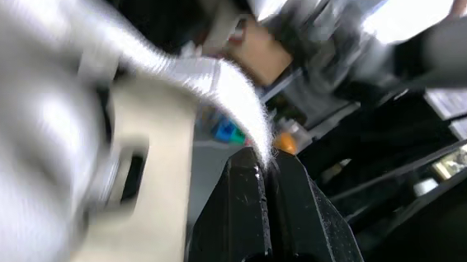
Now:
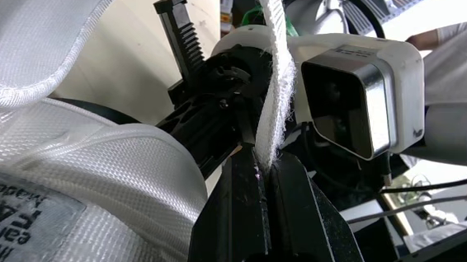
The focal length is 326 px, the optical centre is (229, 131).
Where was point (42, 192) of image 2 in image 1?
out of view
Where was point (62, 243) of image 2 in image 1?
out of view
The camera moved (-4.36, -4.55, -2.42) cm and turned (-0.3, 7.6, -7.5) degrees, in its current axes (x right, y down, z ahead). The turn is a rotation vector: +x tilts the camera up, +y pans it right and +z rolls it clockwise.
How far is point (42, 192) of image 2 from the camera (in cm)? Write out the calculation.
Same point in image 1: out of view, so can't triangulate
Depth by eye ≈ 6.7 cm
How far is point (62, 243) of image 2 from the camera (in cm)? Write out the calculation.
Same point in image 1: out of view, so can't triangulate
Depth by eye ≈ 6.0 cm
